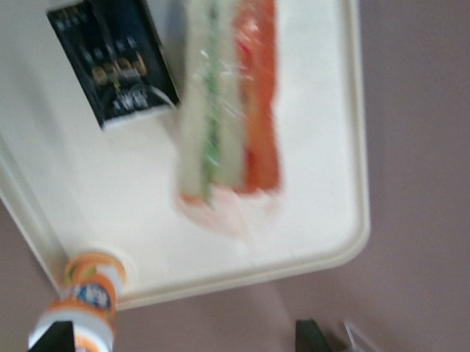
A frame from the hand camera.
Input: If I want the fingers aimed exactly at the sandwich at (228, 87), how do I shift them without going forward?
Output: 1.8 cm right and 10.3 cm up to line up with the sandwich at (228, 87).
Input: Along the gripper's forward direction, how far do the fingertips have left to the sandwich at (228, 87)?
Output: Around 5.7 cm forward.
Input: For alignment with the small black carton at (112, 52), would you move the gripper left or right?
Output: I'm going with left.
Input: Please say distance from gripper finger tip until the tray at (316, 217).
Output: Distance is 18.3 cm.
Input: How far does the arm still need to advance before the fingertips are even with the small black carton at (112, 52)?
Output: Roughly 7.5 cm.
